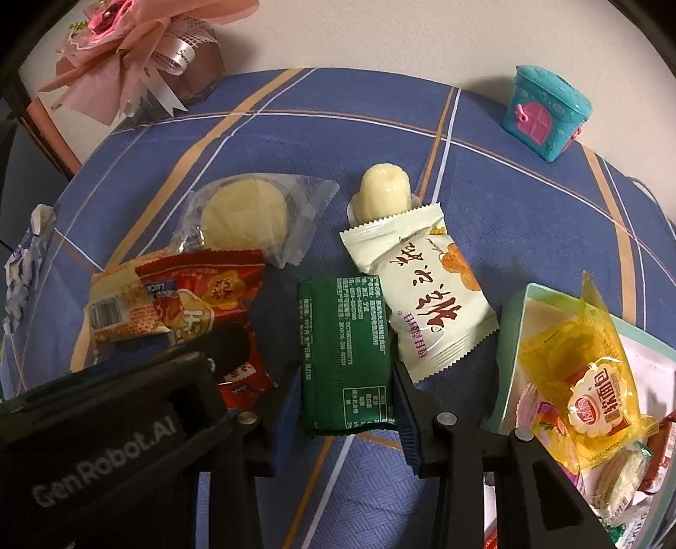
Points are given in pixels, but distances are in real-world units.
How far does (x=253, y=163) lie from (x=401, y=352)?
18.8cm

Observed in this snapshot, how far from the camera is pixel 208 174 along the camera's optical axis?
209 millimetres

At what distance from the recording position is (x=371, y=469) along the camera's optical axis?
10.5cm

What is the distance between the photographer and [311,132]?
0.22 m

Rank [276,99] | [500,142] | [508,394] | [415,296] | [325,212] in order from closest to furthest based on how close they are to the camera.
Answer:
[508,394] → [415,296] → [325,212] → [500,142] → [276,99]

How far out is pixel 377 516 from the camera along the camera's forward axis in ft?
0.30

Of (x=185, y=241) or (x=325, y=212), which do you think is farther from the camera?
(x=325, y=212)

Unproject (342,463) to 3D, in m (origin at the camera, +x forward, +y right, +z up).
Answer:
(0.108, 0.002, -0.094)

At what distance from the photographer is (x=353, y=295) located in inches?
4.63

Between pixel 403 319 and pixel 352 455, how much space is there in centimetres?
7.4

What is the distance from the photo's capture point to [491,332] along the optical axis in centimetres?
12.0

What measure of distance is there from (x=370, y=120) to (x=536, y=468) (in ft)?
0.88

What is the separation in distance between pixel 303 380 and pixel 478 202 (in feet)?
0.54

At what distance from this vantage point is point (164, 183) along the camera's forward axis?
21.6 cm

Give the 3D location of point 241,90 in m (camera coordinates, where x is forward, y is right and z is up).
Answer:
(0.298, -0.138, 0.268)

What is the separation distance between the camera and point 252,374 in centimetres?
11.9

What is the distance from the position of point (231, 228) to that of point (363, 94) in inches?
8.99

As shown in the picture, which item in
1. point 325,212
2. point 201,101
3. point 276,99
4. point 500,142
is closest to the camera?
point 325,212

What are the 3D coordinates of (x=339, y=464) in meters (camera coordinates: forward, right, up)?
(0.108, 0.000, -0.094)

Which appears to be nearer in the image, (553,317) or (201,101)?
(553,317)

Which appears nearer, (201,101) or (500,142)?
(500,142)

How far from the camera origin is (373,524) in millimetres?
90

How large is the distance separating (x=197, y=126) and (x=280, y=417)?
340 mm
